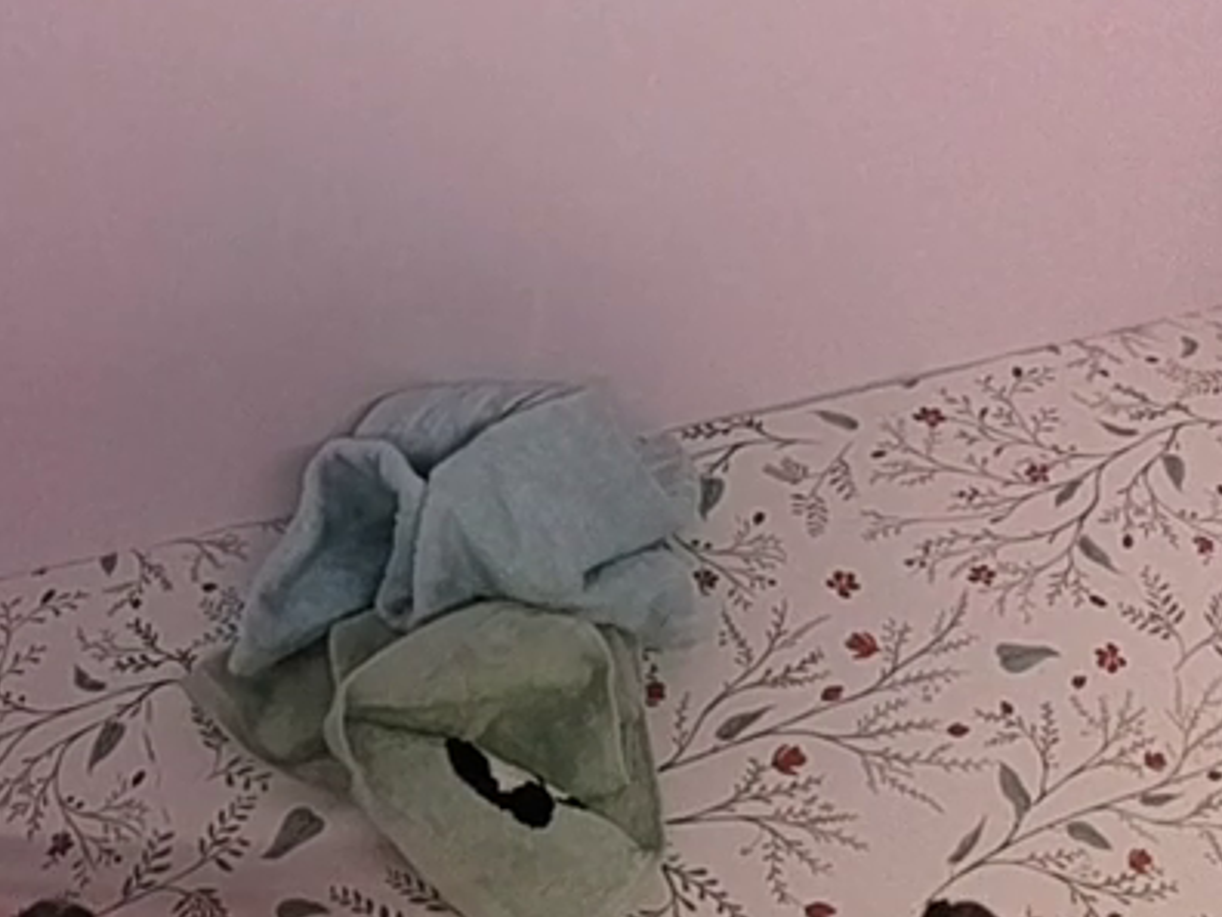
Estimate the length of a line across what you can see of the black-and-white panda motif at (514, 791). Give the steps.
Actual size ≈ 4.7 cm
Edge pixels: (449, 753), (553, 814)
Size in pixels = √((553 − 449)² + (814 − 753)²) = 121 px
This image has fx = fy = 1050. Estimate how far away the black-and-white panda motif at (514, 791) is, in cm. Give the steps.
Distance from the camera = focal length × actual size ÷ size in pixels = 1050 × 4.7 ÷ 121 = 40.8 cm
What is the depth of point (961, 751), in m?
0.424
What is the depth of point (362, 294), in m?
0.521
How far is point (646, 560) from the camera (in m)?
0.473
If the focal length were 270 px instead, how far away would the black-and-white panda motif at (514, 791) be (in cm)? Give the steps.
Distance from the camera = focal length × actual size ÷ size in pixels = 270 × 4.7 ÷ 121 = 10.5 cm
